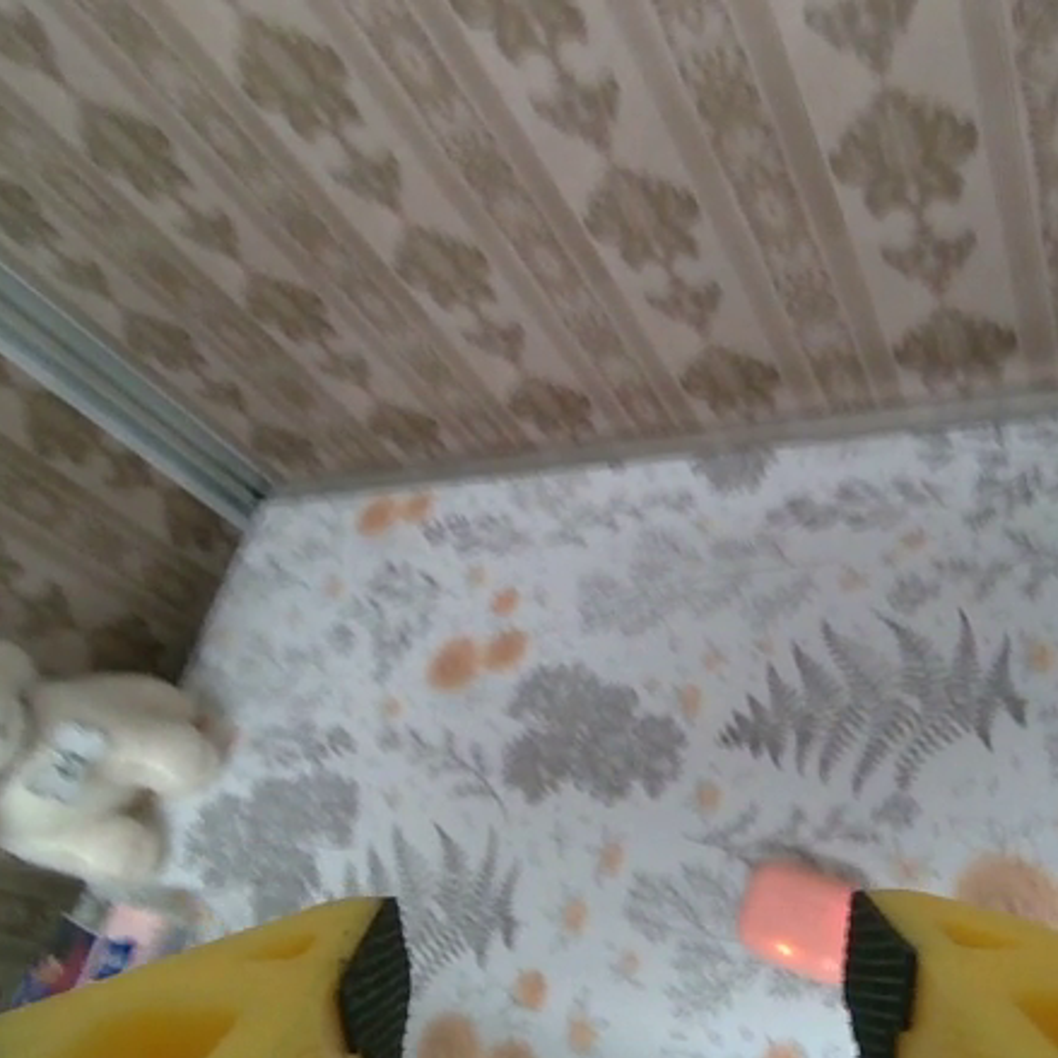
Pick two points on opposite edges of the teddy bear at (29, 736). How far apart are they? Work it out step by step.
True span ≈ 13.4 cm
Edges: (26, 859), (31, 662)
Span in pixels = sqrt((31 - 26)^2 + (859 - 662)^2) = 197 px
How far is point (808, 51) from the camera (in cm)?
41.5
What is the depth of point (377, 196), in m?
0.55
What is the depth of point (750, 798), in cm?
48.9
